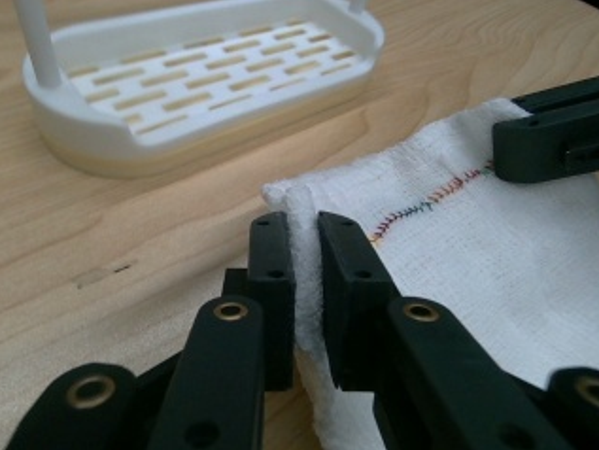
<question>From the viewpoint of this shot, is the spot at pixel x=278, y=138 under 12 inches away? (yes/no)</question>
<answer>yes</answer>
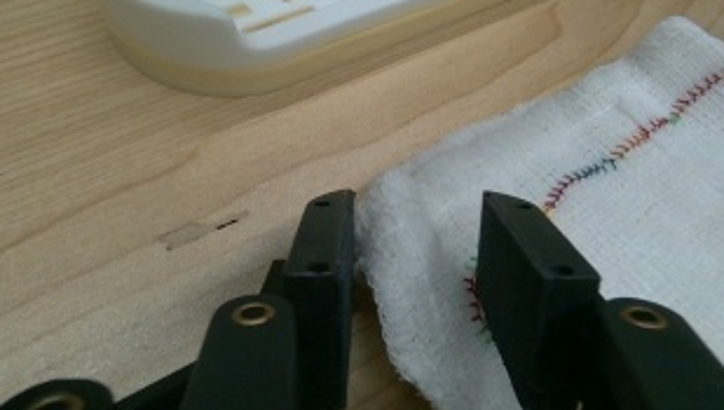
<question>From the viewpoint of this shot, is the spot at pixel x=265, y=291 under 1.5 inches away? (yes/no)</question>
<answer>no</answer>
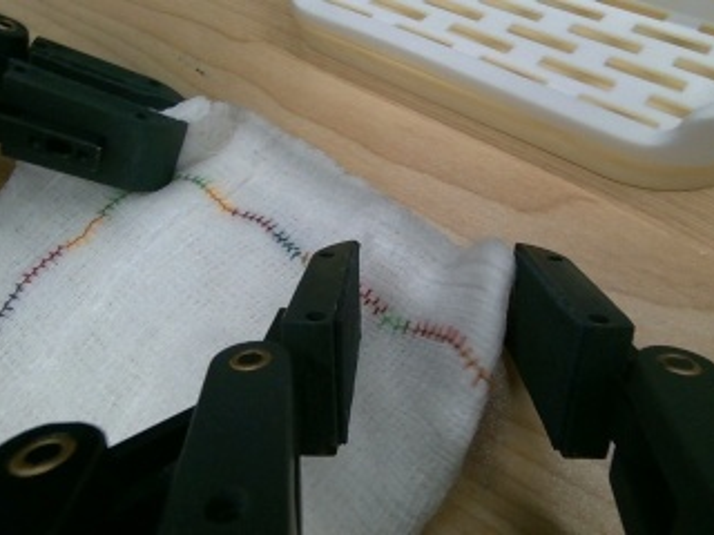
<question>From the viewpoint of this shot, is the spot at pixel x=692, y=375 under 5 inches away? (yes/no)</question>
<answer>yes</answer>
